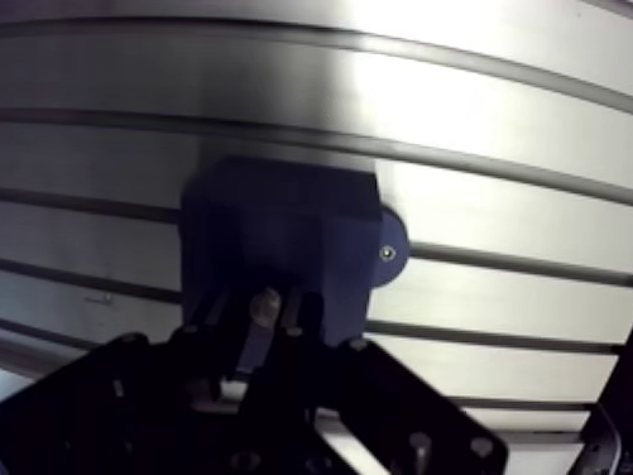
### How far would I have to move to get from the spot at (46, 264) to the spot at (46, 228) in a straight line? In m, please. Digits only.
0.025

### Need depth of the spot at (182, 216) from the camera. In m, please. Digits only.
0.177

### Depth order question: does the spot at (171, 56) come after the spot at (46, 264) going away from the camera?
Nope

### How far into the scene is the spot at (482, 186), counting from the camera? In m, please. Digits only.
0.233

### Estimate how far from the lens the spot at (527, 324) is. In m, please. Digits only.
0.261

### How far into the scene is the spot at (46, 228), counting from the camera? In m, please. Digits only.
0.262

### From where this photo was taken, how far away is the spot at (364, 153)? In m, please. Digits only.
0.236

